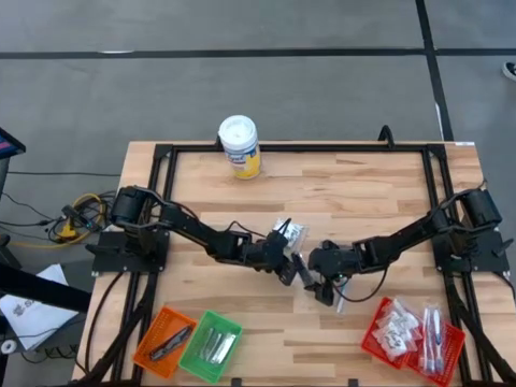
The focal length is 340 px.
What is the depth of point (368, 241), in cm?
83.2
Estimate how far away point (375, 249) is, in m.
0.812
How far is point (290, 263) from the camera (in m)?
0.912
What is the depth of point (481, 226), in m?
0.664
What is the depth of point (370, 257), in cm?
82.2
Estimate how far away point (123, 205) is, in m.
0.675
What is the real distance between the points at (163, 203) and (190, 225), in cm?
7.2
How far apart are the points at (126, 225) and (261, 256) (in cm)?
30.8
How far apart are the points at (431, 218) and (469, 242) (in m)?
0.247
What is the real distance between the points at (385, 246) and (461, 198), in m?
0.197
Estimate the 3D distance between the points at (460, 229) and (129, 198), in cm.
66.3
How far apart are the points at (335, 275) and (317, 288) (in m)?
0.059
